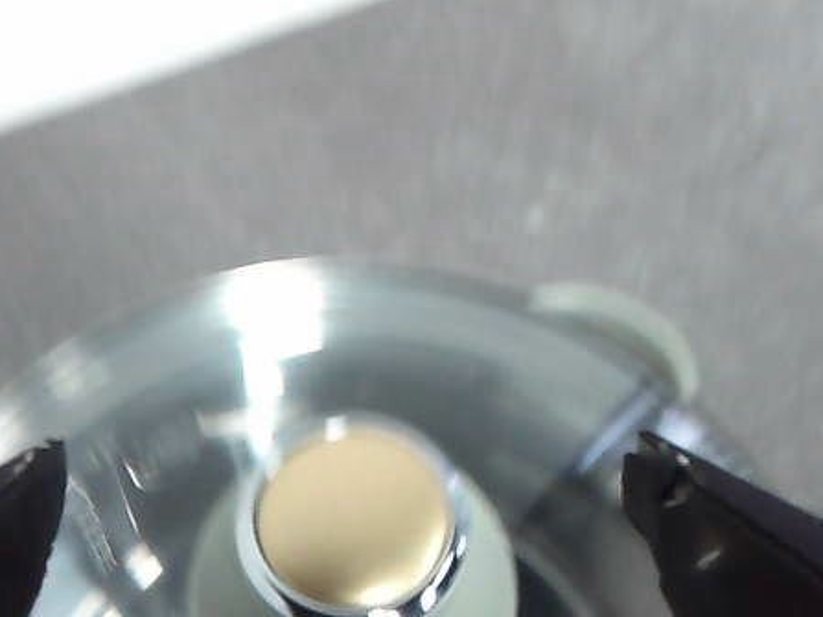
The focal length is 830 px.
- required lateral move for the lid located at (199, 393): left
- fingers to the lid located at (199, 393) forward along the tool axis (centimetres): 12.5
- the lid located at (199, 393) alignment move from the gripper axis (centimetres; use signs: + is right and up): (-4.8, -5.2)
